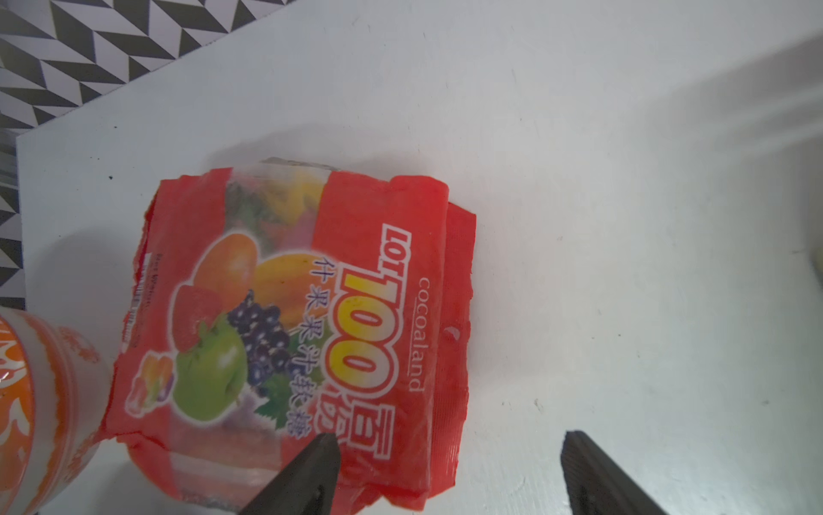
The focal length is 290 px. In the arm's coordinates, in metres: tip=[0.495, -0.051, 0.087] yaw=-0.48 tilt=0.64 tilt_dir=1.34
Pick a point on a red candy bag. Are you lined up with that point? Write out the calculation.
Red candy bag: pixel (302, 321)
Spot straight below the gripper: (454, 388)
Error right in the image ~ -0.054 m
Error up in the image ~ 0.035 m
Image right, in the arm's axes = (cos(yaw), sin(yaw)) = (cos(-0.48), sin(-0.48)) = (0.887, -0.462)
Image up, in the arm's axes = (-sin(yaw), cos(yaw)) = (0.462, 0.887)
Move = error right * image right + error up * image up = -0.054 * (0.887, -0.462) + 0.035 * (0.462, 0.887) = (-0.032, 0.056) m
Target = tip + move = (0.495, -0.051) + (-0.032, 0.056) = (0.463, 0.005) m
Length of the move = sqrt((-0.032)**2 + 0.056**2) = 0.064 m
Lined up (within 0.02 m)? 0.064 >= 0.02, so no
